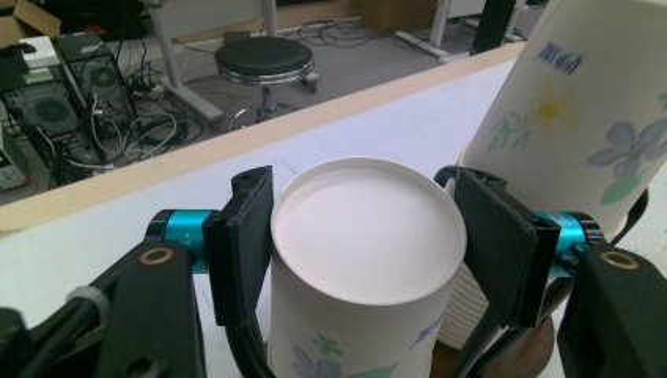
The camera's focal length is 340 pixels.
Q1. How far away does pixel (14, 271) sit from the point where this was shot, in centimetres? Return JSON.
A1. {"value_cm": 24.7}

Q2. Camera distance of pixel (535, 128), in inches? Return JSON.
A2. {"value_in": 4.6}

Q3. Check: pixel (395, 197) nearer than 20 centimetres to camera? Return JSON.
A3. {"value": true}

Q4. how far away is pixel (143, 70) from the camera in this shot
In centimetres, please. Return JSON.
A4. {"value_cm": 186.3}

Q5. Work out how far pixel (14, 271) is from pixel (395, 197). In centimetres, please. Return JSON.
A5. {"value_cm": 29.7}

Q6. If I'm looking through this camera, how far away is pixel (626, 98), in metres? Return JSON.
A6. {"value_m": 0.099}

